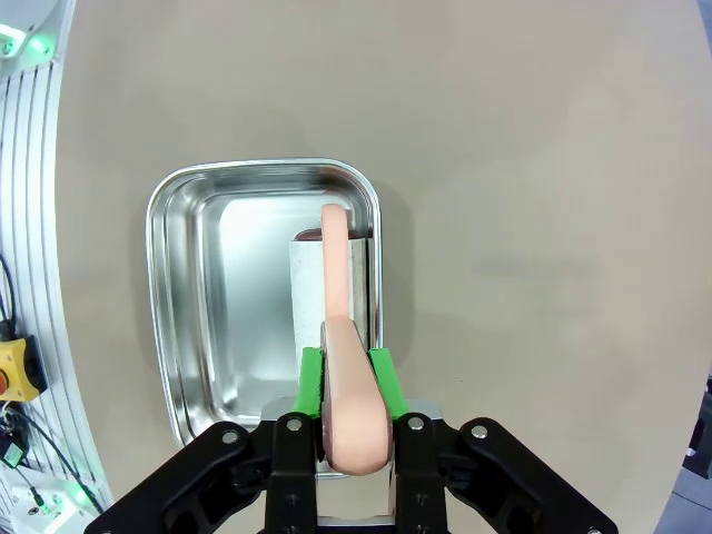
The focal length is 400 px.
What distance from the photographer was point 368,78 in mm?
246

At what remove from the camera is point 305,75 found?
0.800 ft

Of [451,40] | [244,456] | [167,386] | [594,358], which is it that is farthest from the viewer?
[594,358]

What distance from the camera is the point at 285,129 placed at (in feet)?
0.82

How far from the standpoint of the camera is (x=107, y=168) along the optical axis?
9.73 inches

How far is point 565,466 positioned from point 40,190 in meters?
0.65

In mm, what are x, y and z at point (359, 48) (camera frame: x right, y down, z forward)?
(1, -152, 242)

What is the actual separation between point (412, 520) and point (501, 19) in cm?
30.5

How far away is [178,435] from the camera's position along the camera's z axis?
21.5 cm

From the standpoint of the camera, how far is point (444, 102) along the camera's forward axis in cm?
24.9

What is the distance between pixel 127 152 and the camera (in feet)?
0.81

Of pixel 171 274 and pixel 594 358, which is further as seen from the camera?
pixel 594 358

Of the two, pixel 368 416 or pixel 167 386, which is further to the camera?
pixel 167 386

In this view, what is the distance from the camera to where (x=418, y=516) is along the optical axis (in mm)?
74

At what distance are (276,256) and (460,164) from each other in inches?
5.34

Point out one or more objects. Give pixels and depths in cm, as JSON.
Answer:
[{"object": "handle", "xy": [337, 278], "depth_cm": 17.6}, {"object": "pan", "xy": [184, 300], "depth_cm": 24.2}]

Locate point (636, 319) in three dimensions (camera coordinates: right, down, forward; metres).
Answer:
(0.231, 0.038, 0.277)

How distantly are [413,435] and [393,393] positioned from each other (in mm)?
25
